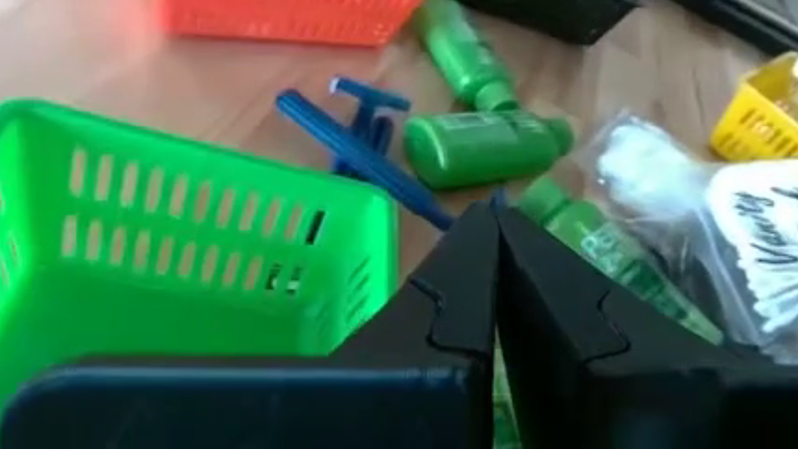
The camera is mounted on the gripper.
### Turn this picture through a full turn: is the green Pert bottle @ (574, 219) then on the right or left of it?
right

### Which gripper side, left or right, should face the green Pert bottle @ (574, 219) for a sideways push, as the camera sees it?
right

